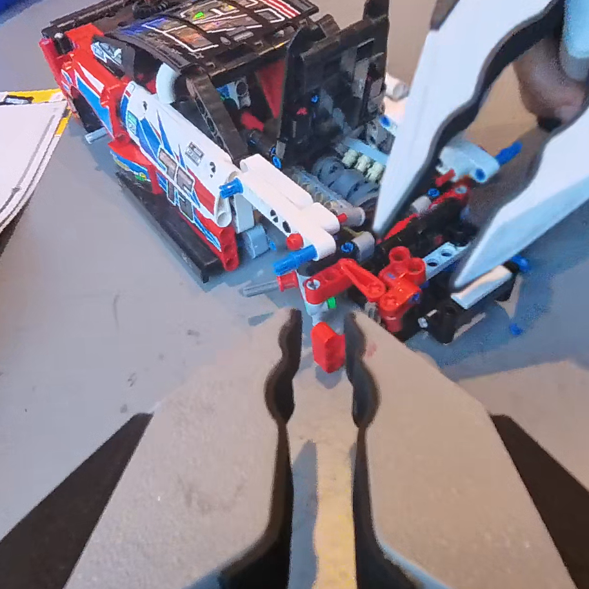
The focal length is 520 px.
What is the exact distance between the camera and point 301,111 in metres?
0.205

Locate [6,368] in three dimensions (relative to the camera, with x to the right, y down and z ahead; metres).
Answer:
(-0.121, 0.034, 0.226)

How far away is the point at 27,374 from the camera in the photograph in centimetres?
22.2

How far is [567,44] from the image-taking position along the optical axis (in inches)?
7.68

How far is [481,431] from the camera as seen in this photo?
0.284 ft

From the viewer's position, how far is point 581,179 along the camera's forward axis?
158 mm

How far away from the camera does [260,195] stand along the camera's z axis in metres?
0.205

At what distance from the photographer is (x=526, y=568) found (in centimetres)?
6.2

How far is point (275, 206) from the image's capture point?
0.653 feet

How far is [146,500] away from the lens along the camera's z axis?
0.248ft
